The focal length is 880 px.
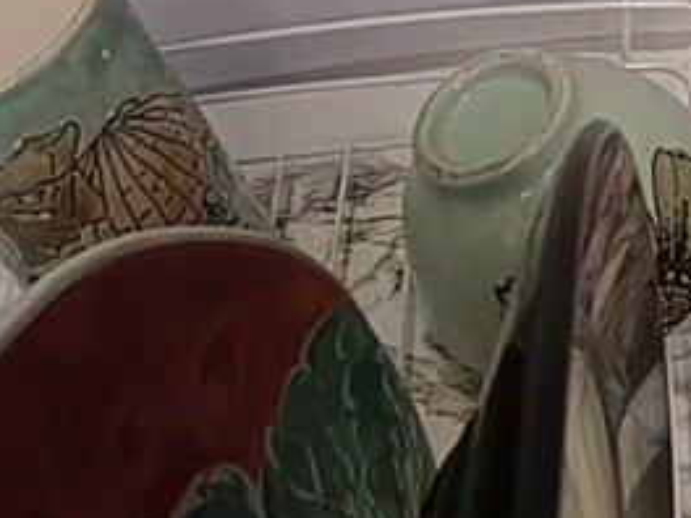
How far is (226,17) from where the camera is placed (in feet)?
1.388

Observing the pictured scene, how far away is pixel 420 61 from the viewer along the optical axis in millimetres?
421

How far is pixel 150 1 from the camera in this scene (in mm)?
416

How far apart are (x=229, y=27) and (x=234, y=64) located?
0.022 meters

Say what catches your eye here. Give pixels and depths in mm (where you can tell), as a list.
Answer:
- small pale green bowl (532, 181)
- floral mug (48, 103): 225 mm

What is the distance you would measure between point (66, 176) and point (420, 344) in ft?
0.495

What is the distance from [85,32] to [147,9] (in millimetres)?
206

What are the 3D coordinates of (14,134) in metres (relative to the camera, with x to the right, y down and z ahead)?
(-0.089, -0.035, 0.226)

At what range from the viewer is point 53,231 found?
0.251m

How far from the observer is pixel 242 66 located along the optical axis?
442mm

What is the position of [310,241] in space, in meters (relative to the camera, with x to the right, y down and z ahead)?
(-0.015, -0.007, 0.374)

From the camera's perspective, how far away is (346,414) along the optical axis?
0.195 metres

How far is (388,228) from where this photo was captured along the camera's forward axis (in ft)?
1.205

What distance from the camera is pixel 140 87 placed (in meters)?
0.248

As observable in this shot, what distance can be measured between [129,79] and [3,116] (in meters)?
0.038

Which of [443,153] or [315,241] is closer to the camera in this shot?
[443,153]
